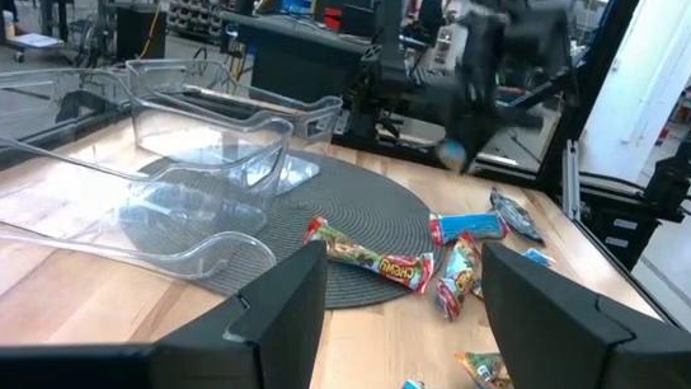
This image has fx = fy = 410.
Operator: please estimate depth for the spot at pixel (x=150, y=234)
A) 323mm
B) 105mm
C) 564mm
D) 184mm
Robot: A)
Operator: Going by depth from the camera, is the spot at pixel (x=551, y=337) the nearer one relative to the spot at pixel (x=461, y=188)?
A) No
B) Yes
Robot: B)
Operator: Does the camera see the spot at pixel (x=240, y=251) from a shorter distance than the spot at pixel (x=398, y=12)?
A) No
B) Yes
Robot: B)
